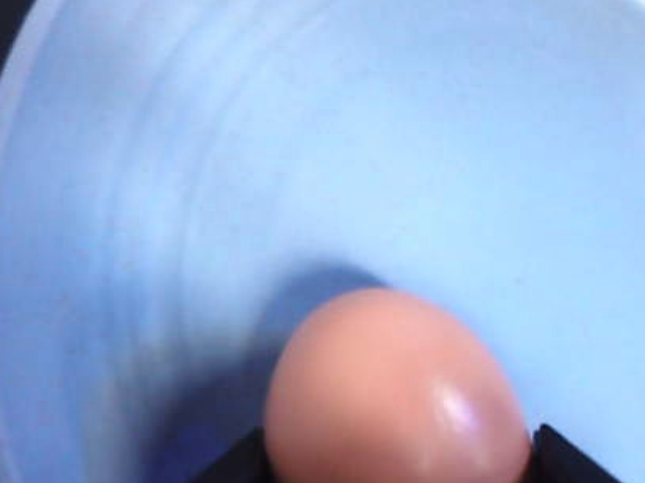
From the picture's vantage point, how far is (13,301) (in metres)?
0.110

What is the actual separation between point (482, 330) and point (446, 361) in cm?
4.5

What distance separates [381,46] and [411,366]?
59mm

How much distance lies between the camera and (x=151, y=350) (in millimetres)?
123

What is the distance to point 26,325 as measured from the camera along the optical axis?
4.38 inches

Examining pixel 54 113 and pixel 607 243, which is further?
pixel 607 243

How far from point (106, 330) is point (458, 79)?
2.92 inches

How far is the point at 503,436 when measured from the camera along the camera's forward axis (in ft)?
0.334

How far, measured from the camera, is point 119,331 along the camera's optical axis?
12.0cm

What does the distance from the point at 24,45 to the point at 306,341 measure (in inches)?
2.25

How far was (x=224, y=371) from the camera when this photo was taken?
0.132 m

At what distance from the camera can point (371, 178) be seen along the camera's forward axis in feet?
0.437

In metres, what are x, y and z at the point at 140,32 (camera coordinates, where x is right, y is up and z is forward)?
(-0.027, 0.032, 0.117)

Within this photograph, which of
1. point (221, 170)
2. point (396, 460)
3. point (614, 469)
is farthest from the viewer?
point (614, 469)

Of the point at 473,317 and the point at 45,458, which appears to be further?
the point at 473,317

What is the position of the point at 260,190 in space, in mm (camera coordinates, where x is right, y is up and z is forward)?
(-11, 9, 130)

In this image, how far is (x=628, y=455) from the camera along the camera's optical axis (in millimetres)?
152

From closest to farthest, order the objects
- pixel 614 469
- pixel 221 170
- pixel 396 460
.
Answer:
pixel 396 460, pixel 221 170, pixel 614 469

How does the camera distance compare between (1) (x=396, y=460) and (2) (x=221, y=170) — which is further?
(2) (x=221, y=170)

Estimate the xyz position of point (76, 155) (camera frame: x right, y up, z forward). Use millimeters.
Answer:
(-37, 13, 117)

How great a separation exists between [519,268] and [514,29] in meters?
0.049

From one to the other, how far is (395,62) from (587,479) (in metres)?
0.076

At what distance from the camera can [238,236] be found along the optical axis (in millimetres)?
132
